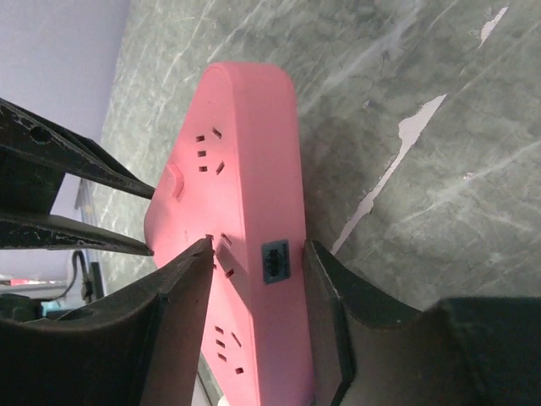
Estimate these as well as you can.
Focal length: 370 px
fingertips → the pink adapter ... 3 cm.
